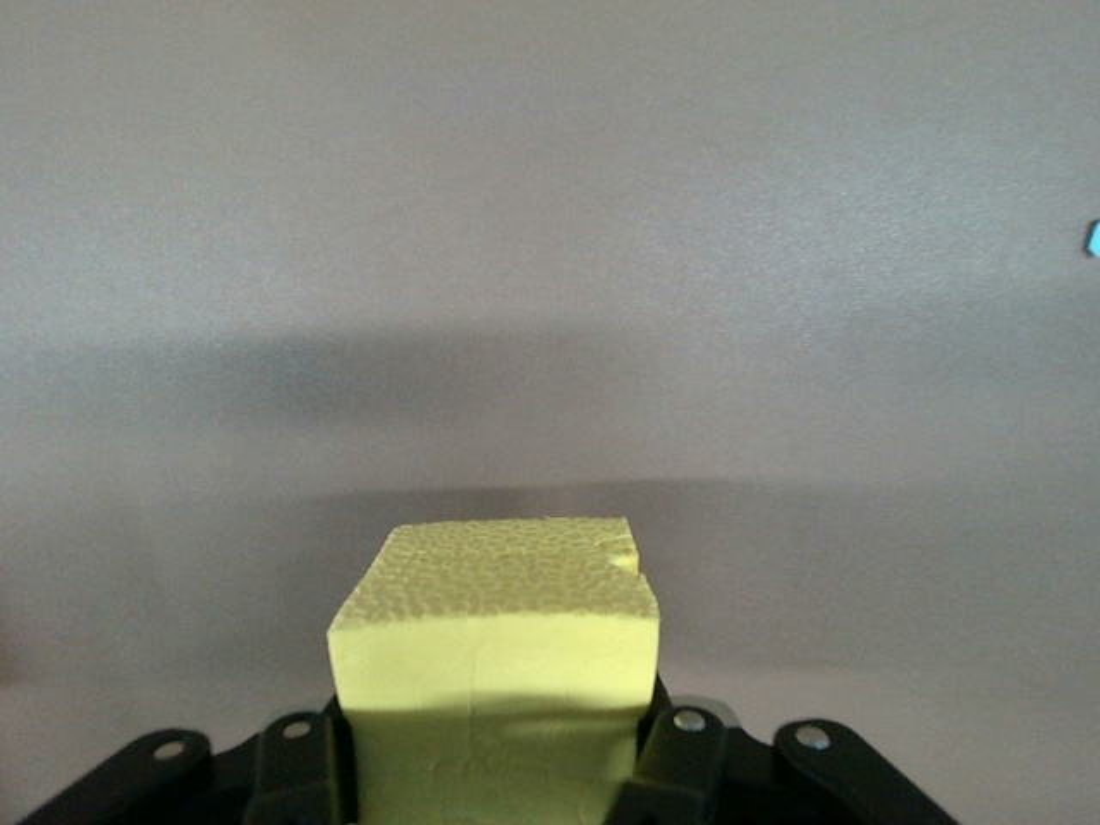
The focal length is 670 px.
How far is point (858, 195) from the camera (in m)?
0.208
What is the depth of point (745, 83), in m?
0.205
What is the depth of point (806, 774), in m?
0.101
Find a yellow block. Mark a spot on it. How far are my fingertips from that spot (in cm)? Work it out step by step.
Where the fingertips would meet: pixel (509, 657), depth ≈ 16.4 cm
Yellow block: pixel (494, 643), depth ≈ 11.4 cm
Ahead = object depth − fingertip depth = 11.4 − 16.4 = -5.0 cm
Right of the fingertips ≈ 0.1 cm
Down from the fingertips ≈ -2.0 cm
Distance = √(ahead² + right² + down²) = √((-5.0)² + 0.1² + (-2.0)²) = 5.4 cm
